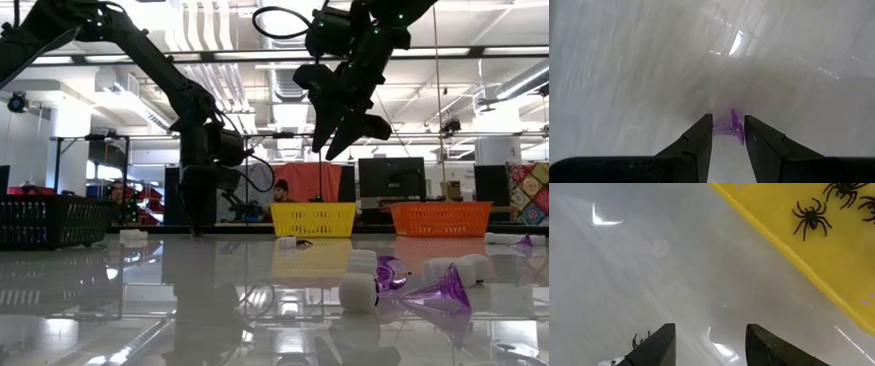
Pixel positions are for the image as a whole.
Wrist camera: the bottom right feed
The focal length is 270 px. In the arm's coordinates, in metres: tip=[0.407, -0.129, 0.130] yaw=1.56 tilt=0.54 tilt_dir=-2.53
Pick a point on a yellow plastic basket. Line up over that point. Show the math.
Yellow plastic basket: pixel (858, 255)
Going straight down, the gripper lands at: (753, 328)
Gap right in the picture ≈ 0.079 m
Gap up in the picture ≈ 0.056 m
Picture right, in the arm's axes = (cos(yaw), sin(yaw)) = (cos(1.56), sin(1.56)) = (0.011, 1.000)
Picture up, in the arm's axes = (-sin(yaw), cos(yaw)) = (-1.000, 0.011)
Move = gap right · picture right + gap up · picture up = 0.079 · (0.011, 1.000) + 0.056 · (-1.000, 0.011) = (-0.055, 0.080) m
Goal = tip + move = (0.407, -0.129) + (-0.055, 0.080) = (0.352, -0.049) m
Distance to move = √((-0.055)² + 0.080²) = 0.097 m
Lined up before the move (within 0.02 m)? 0.097 ≥ 0.02, so no
